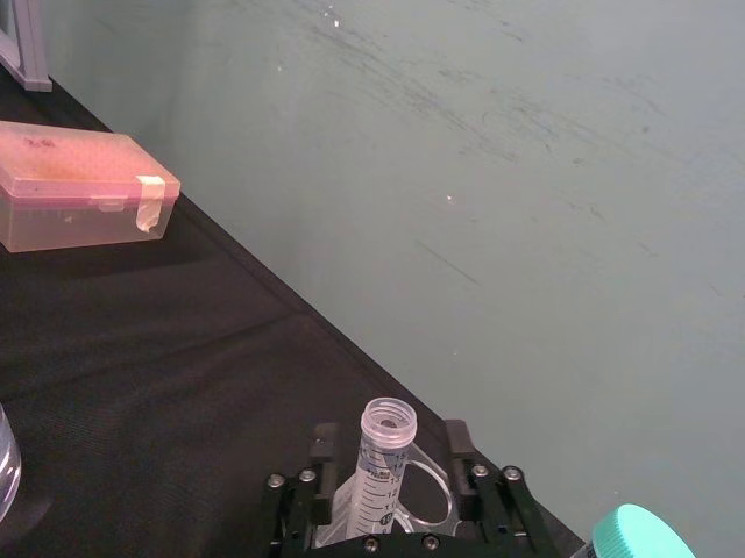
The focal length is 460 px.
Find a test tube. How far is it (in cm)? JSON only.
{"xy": [389, 419], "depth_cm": 14.7}
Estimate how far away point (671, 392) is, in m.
0.581
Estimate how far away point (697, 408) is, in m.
0.568
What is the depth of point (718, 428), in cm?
56.0
